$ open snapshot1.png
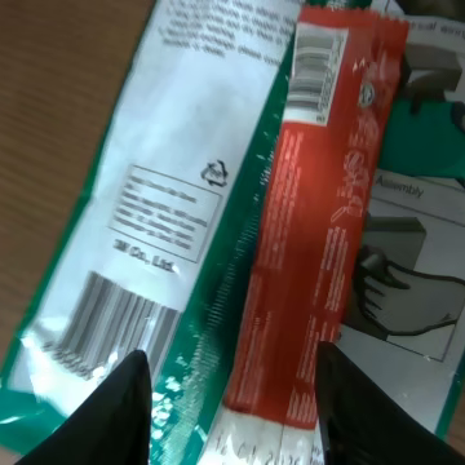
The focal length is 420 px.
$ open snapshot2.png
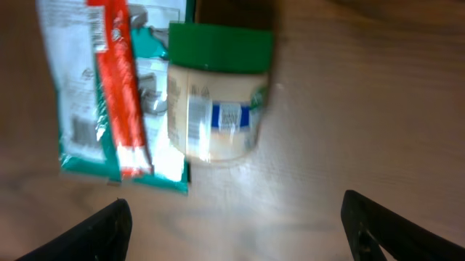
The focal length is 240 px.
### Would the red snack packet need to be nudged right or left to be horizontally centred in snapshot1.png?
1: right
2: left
2

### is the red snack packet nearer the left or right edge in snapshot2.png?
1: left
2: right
1

